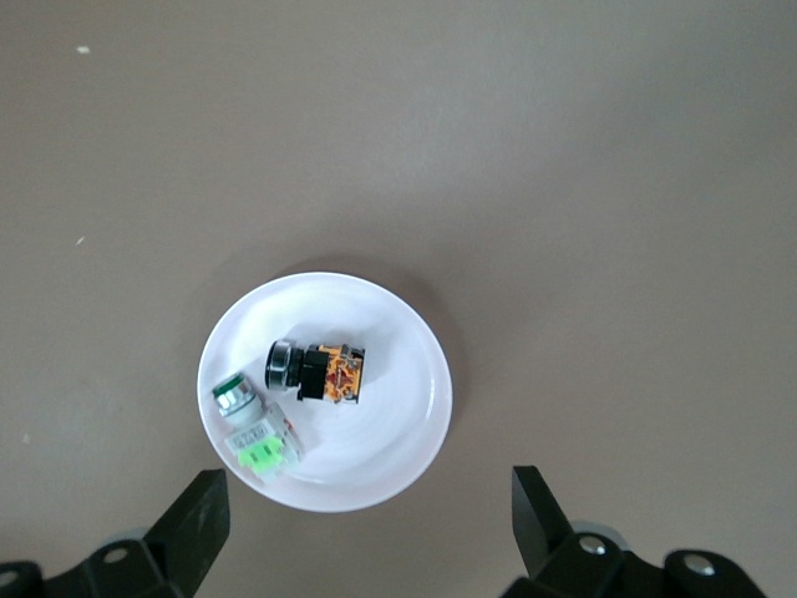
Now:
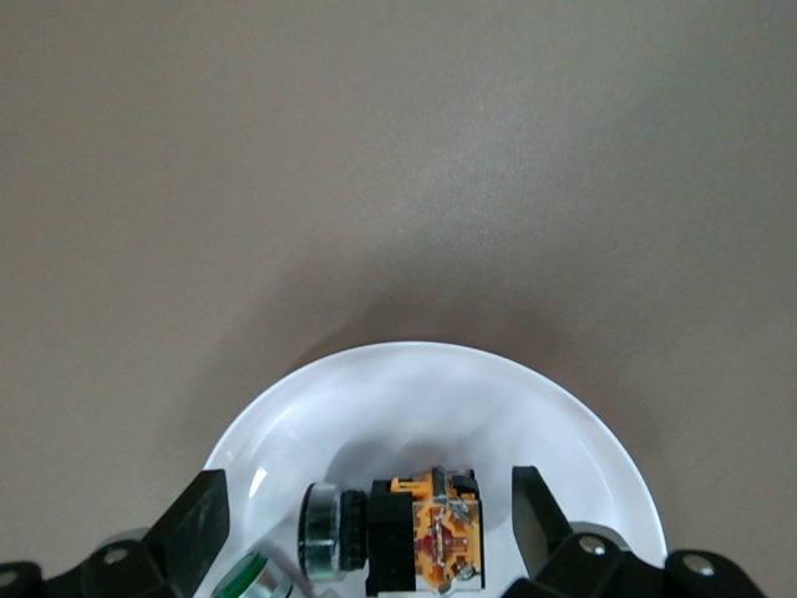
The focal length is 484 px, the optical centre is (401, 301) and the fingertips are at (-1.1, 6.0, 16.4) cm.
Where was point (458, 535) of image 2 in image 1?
[349, 375]
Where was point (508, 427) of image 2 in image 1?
[387, 330]
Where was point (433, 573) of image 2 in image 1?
[333, 393]
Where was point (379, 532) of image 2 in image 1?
[309, 368]
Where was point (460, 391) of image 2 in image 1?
[365, 306]
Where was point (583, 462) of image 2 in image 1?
[422, 356]
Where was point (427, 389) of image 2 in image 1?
[347, 302]
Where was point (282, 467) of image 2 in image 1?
[259, 331]
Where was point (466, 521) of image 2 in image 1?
[354, 369]
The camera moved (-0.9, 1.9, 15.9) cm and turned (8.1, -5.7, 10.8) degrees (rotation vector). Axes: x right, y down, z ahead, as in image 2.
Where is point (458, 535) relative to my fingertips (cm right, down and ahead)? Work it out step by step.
Match in image 1: (349, 375)
Lens distortion: small
Corrected for the turn = (349, 375) rotated by (-8.1, 5.7, -10.8) degrees = (418, 450)
Shift in y = 450 - 535 = -85 px
Pixels from centre = 450 - 301 = 149 px
Depth = (focal length × move down - pixels from centre × move ahead) / shift = (484 × 1.9 - 149 × 15.9) / (-85) = (919.6 - 2369.1) / (-85) = -1449.5 / (-85) = 17.1 cm
Right of the camera = (x - centre x) × depth / focal length = (458 - 401) × 17.1 / 484 = 2.0 cm
Down from the camera = (y - centre y) × depth / focal length = (535 - 301) × 17.1 / 484 = 8.3 cm
Offset = (right, down, depth) - fingertips = (2.0, 8.3, 17.1) - (-1.1, 6.0, 16.4) = (3.1, 2.3, 0.7) cm
Would the fingertips close on that exact spot? no
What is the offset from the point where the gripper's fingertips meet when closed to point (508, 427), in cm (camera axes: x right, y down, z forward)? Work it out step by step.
Match in image 1: (387, 330)
Lens distortion: small
Corrected for the turn = (387, 330) rotated by (-8.1, 5.7, -10.8) degrees = (448, 397)
Shift in x = 448 - 508 = -60 px
Pixels from centre = 448 - 401 = 47 px
Depth = (focal length × move right - pixels from centre × move ahead) / shift = (484 × (-0.9) - 47 × 15.9) / (-60) = (-435.6 - 747.3) / (-60) = -1182.9 / (-60) = 19.7 cm
Right of the camera = (x - centre x) × depth / focal length = (508 - 401) × 19.7 / 484 = 4.4 cm
Down from the camera = (y - centre y) × depth / focal length = (427 - 301) × 19.7 / 484 = 5.1 cm
Offset = (right, down, depth) - fingertips = (4.4, 5.1, 19.7) - (-1.1, 6.0, 16.4) = (5.5, -0.9, 3.3) cm
Would the fingertips close on that exact spot? no
